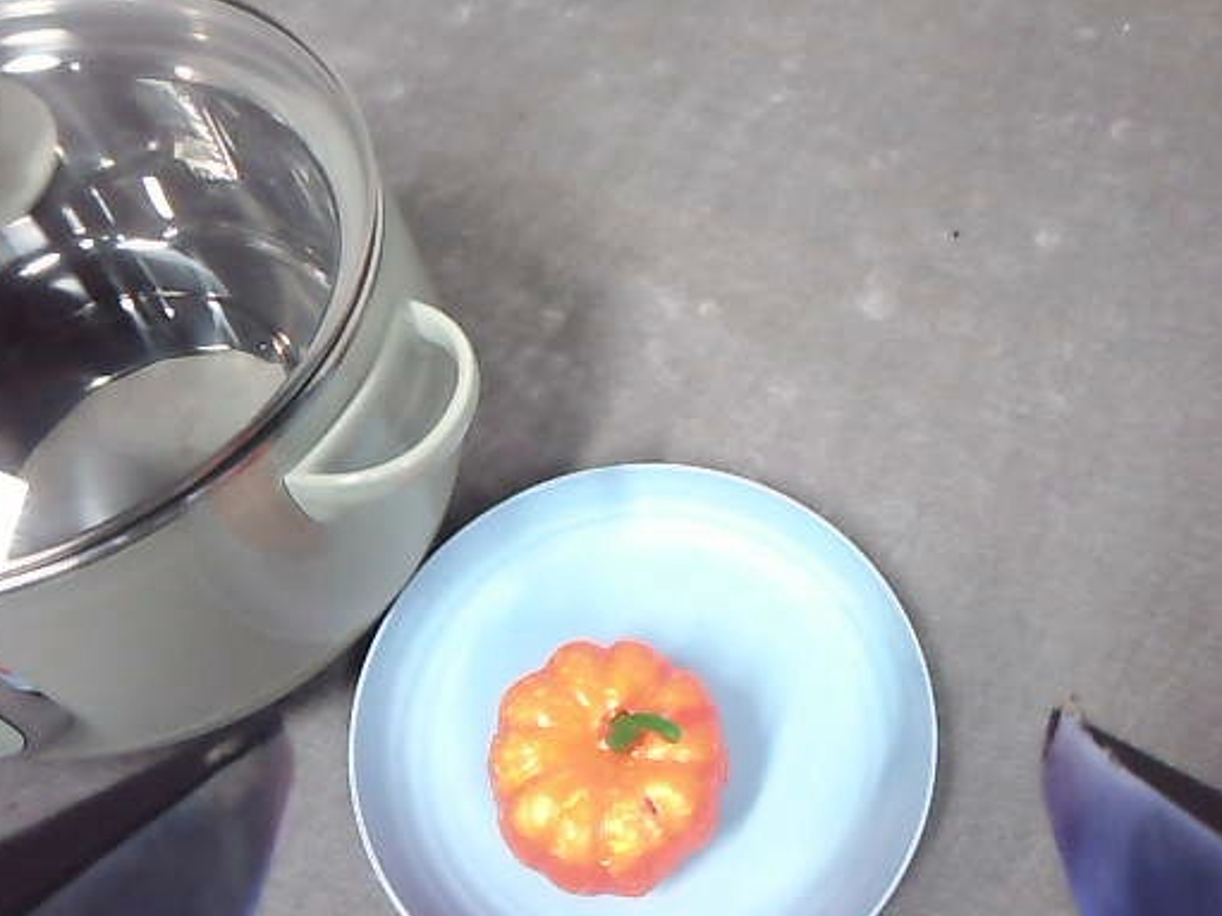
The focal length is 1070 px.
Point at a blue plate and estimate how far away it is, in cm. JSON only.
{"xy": [697, 563], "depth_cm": 42.4}
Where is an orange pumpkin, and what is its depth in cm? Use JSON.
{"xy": [608, 759], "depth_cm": 33.3}
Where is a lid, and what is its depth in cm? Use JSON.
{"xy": [130, 257], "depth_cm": 44.5}
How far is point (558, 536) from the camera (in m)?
0.42
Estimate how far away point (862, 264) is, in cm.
50.0
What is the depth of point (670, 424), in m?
0.46
